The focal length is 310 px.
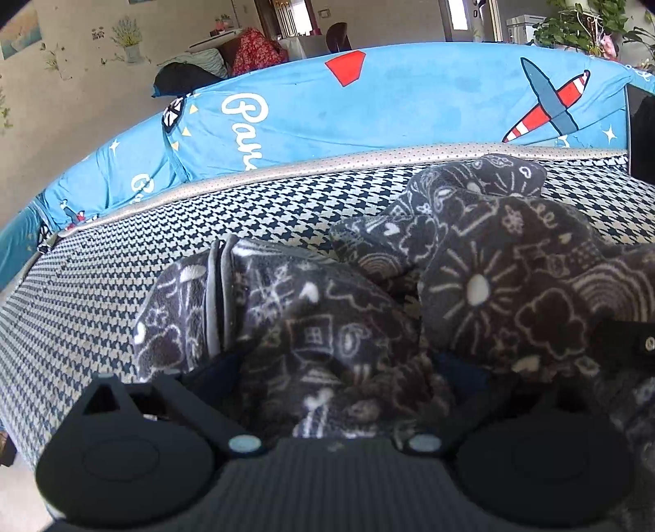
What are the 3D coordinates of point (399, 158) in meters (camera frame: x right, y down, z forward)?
(0.089, -0.168, 0.385)

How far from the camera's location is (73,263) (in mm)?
473

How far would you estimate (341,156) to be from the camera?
41.7 centimetres

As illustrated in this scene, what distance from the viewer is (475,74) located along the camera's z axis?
0.32 metres

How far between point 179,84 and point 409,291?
83.82 inches

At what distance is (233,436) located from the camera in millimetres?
61

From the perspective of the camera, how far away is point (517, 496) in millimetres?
38

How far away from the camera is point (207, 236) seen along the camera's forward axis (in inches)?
14.42

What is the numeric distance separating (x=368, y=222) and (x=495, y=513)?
0.23m

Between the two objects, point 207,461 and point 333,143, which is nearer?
point 207,461

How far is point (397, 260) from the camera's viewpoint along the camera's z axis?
0.23 m

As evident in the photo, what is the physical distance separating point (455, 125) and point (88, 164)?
2.680 ft

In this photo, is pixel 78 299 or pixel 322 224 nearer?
pixel 322 224

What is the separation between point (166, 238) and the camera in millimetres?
400

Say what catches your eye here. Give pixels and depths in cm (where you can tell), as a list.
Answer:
- houndstooth sofa seat (102, 287): 36.6 cm
- dark grey fleece garment (491, 287)
- blue airplane-print blanket (369, 115): 38.9 cm

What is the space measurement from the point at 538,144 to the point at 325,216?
0.33 metres

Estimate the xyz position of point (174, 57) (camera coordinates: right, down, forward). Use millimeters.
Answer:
(-1107, -1559, 1459)

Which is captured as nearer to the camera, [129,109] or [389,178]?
[389,178]
